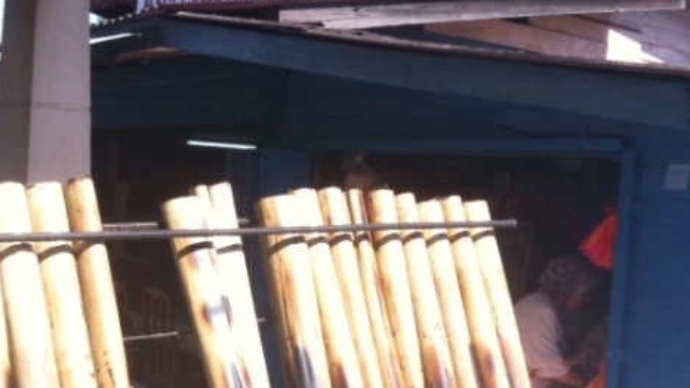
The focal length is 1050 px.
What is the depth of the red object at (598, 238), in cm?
572.3
